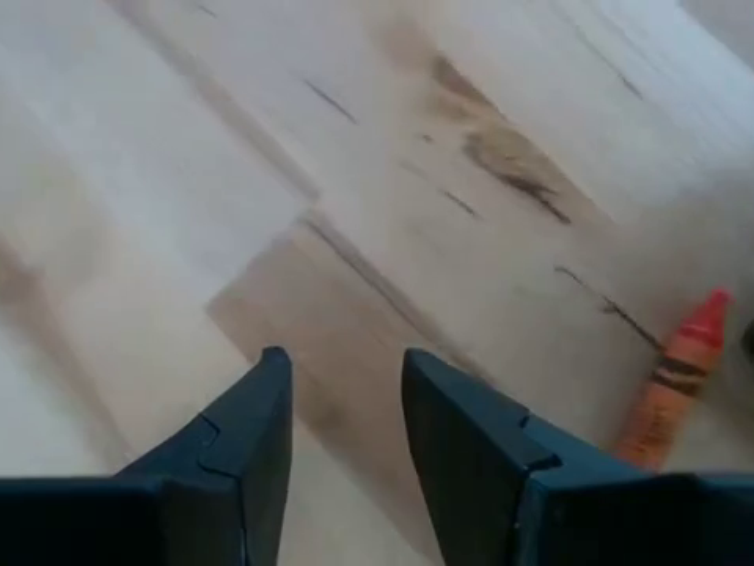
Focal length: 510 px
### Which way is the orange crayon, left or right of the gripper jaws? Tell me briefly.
Easy: right.

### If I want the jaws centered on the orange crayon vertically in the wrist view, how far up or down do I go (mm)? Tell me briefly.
Move 7 millimeters down.

